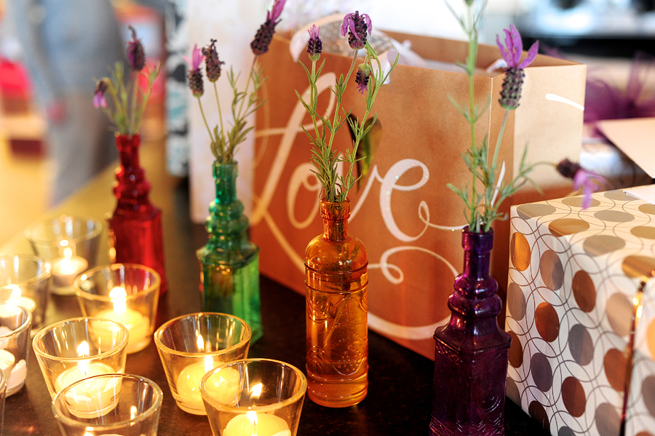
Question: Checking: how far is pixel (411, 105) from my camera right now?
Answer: 0.606 m

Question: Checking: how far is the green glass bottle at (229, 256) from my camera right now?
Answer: 0.647 m

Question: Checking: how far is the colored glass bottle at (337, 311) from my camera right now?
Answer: 0.574 m

